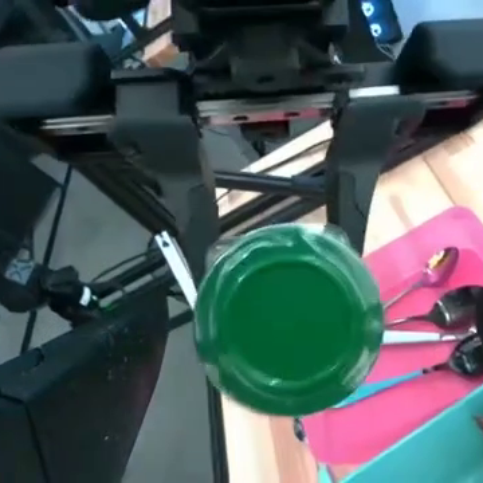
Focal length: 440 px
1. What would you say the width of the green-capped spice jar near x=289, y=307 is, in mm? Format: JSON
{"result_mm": 43}
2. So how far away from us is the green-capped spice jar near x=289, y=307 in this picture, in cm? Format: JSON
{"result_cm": 10.2}
